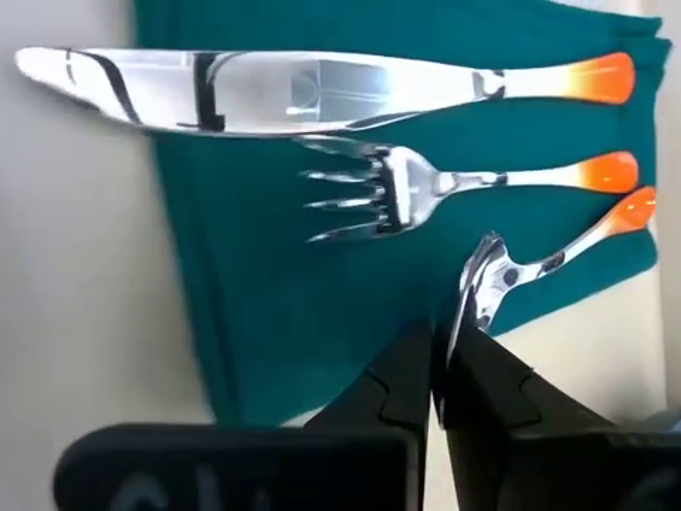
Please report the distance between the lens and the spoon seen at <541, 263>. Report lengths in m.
~0.174 m
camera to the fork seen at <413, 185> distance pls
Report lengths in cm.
~13.4 cm
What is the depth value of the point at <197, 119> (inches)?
~4.0 in
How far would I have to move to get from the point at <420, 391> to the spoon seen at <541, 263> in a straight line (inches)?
~5.0 in
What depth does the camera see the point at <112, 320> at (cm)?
~9.4 cm
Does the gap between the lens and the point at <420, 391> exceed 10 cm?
No
